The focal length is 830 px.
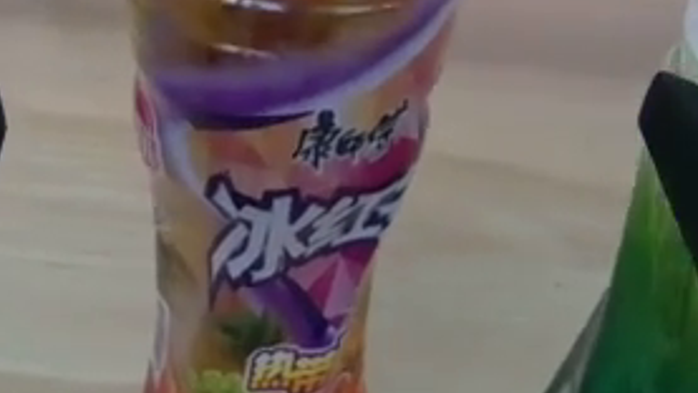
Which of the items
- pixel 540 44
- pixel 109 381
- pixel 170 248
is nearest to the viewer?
pixel 170 248

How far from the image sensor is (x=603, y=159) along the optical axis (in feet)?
1.323

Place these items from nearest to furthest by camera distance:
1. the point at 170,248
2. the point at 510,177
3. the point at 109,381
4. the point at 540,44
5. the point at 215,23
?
the point at 215,23 → the point at 170,248 → the point at 109,381 → the point at 510,177 → the point at 540,44

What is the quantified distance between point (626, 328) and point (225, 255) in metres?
0.088

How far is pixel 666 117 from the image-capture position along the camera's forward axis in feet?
0.399

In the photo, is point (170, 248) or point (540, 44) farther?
point (540, 44)

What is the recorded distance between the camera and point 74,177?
349 millimetres

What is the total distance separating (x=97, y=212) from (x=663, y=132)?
260 mm

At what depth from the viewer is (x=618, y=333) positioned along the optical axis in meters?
0.189

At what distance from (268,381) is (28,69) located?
0.275 meters

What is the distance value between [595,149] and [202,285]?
277 mm

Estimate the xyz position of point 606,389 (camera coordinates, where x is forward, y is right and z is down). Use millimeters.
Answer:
(197, 57, 43)

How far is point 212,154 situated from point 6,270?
0.192 meters

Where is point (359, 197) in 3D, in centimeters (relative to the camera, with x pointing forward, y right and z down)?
(16.0, 0.1, 0.0)

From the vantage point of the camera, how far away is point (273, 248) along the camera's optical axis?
164 mm

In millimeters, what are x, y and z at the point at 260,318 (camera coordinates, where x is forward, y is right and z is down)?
(183, -20, 27)

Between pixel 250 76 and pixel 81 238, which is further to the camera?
pixel 81 238

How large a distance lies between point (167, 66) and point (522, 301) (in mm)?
220

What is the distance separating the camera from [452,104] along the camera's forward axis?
425mm

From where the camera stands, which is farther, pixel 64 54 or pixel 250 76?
pixel 64 54

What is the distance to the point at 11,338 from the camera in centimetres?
28.3

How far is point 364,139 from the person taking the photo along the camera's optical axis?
0.491 ft

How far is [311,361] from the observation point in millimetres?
195
